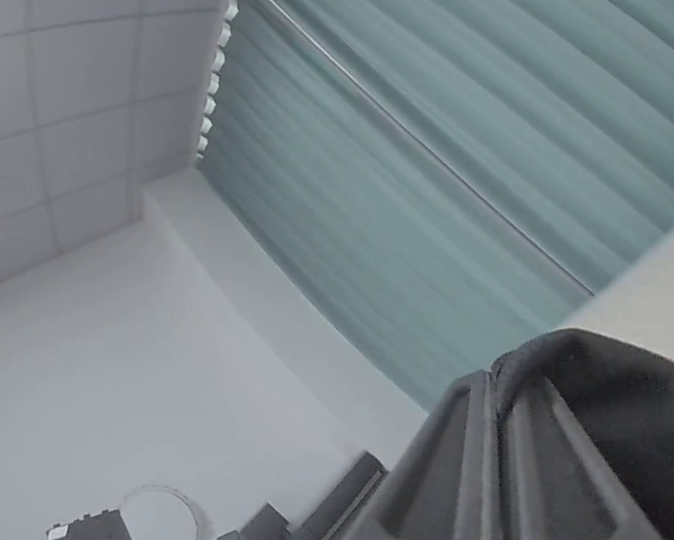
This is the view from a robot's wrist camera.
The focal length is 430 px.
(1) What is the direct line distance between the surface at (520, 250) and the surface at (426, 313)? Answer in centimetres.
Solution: ~79.9 centimetres
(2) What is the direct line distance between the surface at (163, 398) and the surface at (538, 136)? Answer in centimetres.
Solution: ~276.8 centimetres
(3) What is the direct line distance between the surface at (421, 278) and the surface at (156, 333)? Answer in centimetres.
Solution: ~193.3 centimetres
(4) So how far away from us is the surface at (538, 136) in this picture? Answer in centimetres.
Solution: ~152.4 centimetres
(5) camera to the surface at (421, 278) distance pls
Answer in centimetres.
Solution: ~239.5 centimetres
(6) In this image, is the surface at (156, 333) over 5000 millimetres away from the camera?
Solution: no
